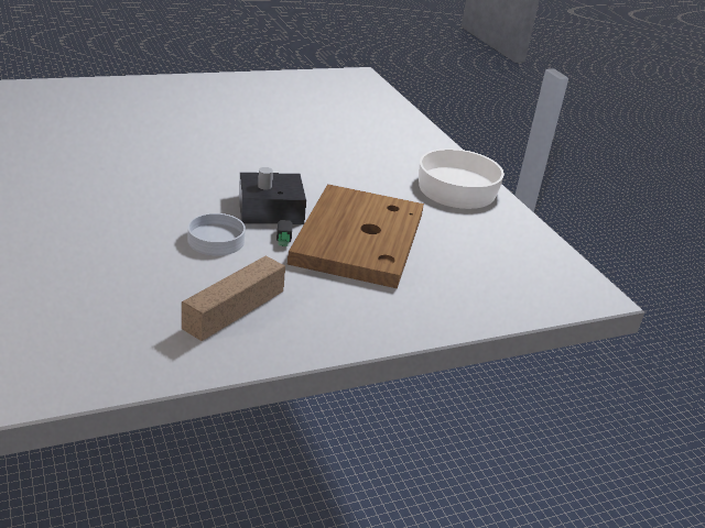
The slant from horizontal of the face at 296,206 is 89 degrees.
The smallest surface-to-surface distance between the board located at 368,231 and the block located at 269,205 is 0.2in.
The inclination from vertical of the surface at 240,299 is 1 degree.
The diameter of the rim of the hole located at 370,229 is 0.9in.
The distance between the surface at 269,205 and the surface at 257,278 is 6.1in.
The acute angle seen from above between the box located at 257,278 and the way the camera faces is 33 degrees.
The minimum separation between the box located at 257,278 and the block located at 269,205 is 4.4in.
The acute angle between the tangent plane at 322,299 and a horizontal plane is 0 degrees.
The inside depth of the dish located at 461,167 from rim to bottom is 0.9in.
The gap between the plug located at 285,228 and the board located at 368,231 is 0.3in.
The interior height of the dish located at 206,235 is 0.5in.
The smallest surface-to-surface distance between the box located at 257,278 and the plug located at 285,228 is 2.5in.
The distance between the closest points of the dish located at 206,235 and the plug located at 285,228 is 1.3in.
